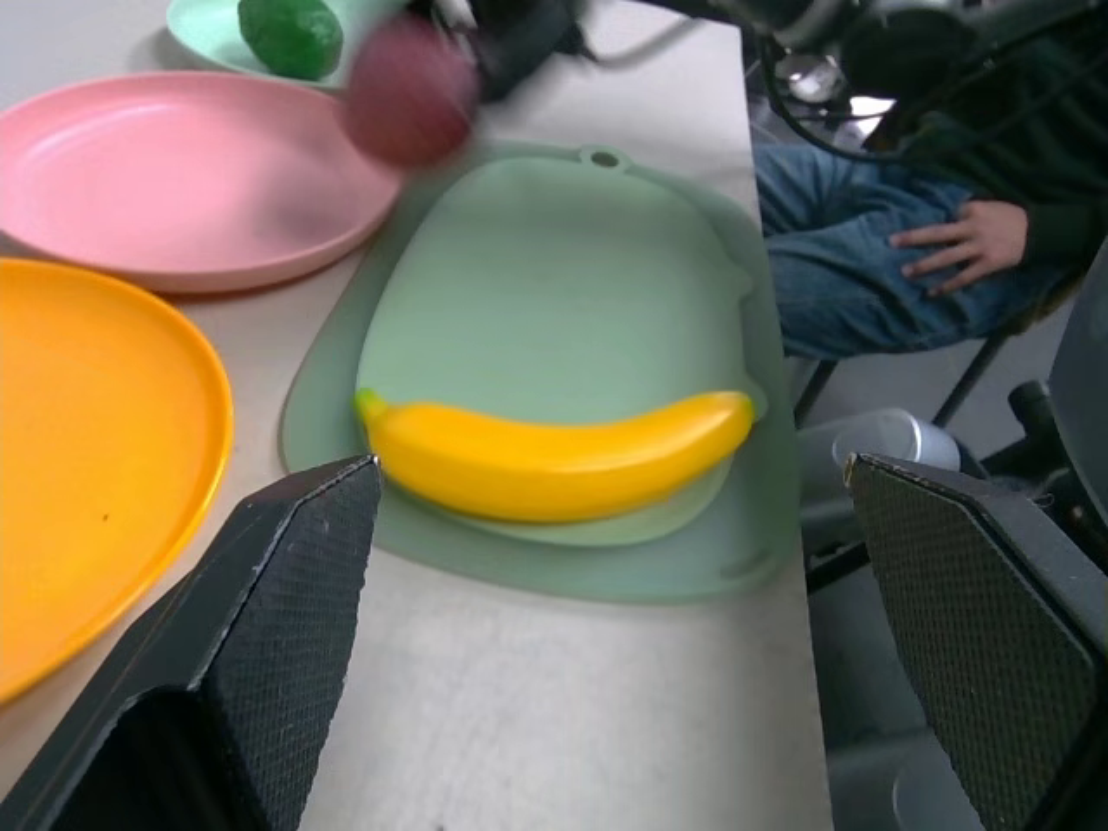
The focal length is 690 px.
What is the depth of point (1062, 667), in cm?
6.1
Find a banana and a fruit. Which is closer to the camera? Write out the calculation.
Banana: at (482, 466), depth ~ 22.4 cm
Fruit: at (412, 90), depth ~ 27.3 cm
Depths: 22.4 < 27.3
Closer to the camera: banana
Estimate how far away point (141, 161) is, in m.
0.35
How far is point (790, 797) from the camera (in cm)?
20.1
